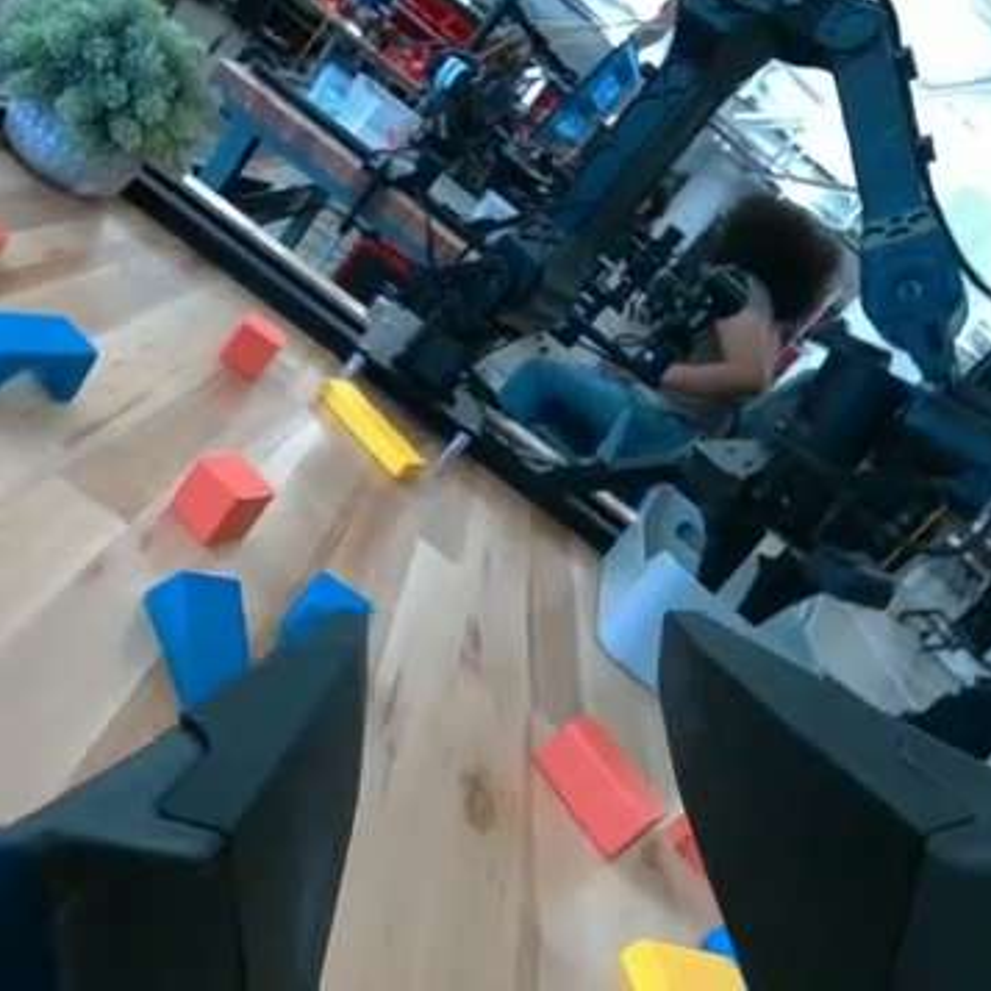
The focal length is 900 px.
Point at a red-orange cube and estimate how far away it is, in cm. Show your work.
Position in the image: (223, 501)
Edges: (189, 528), (250, 467)
Size in pixels = √((250 - 189)² + (528 - 467)²) = 86 px
Physical size ≈ 4.0 cm
Depth = focal length · physical size / size in pixels = 900 · 4.0 / 86 = 41.9 cm
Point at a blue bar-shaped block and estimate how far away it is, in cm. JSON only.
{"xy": [320, 589], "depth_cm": 40.1}
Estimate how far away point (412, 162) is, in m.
1.79
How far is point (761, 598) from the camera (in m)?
0.63
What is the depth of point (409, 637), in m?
0.47
